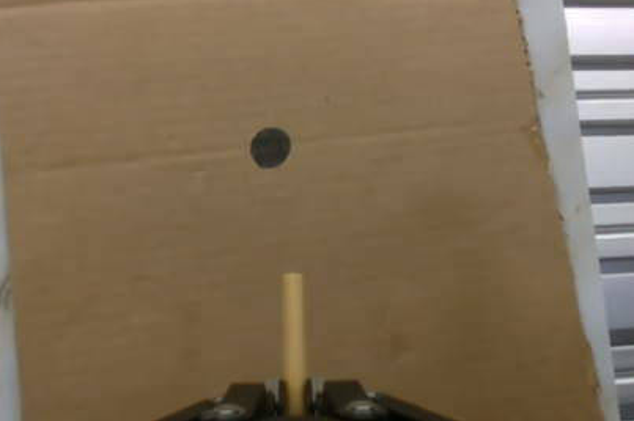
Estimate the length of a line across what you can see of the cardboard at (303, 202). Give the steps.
Physical size ~ 28.8 cm
Opposite edges: (7, 202), (554, 202)
Apparent size = 554 - 7 = 547 px
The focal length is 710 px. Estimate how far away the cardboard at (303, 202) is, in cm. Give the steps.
Depth = focal length * physical size / apparent size = 710 * 28.8 / 547 = 37.4 cm
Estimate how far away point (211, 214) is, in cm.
36.2
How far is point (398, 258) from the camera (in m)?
0.373
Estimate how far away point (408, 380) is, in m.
0.363
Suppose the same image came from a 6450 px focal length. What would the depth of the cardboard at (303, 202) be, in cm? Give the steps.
Depth = focal length * physical size / apparent size = 6450 * 28.8 / 547 = 339.6 cm
